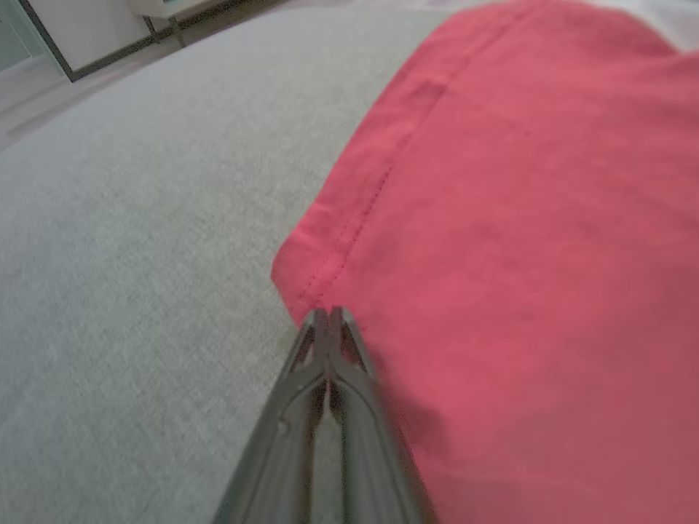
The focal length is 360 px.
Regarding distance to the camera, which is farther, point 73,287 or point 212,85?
point 212,85

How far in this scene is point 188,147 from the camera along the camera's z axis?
0.750 ft

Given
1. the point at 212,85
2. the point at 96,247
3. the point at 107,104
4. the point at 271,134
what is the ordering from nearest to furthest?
the point at 96,247 → the point at 271,134 → the point at 212,85 → the point at 107,104

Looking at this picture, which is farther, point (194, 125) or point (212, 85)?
point (212, 85)

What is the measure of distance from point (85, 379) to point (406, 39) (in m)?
0.309

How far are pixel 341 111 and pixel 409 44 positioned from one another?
11.0cm

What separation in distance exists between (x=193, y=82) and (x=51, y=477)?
311 mm

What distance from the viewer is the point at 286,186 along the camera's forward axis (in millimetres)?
178

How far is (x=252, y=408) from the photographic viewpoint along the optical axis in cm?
11.0

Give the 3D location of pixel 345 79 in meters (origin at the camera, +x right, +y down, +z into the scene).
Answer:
(-0.003, -0.122, 0.250)

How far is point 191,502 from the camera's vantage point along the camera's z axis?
9.7 centimetres

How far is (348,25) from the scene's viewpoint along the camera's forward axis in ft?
1.146

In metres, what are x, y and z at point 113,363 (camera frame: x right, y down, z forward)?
(-0.095, 0.041, 0.135)

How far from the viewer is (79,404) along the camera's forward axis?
0.127m

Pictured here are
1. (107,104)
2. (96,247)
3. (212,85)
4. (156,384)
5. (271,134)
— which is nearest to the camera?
(156,384)

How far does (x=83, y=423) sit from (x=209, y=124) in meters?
0.198

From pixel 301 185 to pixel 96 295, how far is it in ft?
0.365

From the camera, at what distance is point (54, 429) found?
0.123 meters

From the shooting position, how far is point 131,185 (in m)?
0.215

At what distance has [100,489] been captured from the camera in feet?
0.344

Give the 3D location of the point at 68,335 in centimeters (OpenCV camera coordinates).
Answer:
(-12.7, 3.3, 15.1)

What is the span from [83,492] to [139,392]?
36mm

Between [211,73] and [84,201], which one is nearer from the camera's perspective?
[84,201]
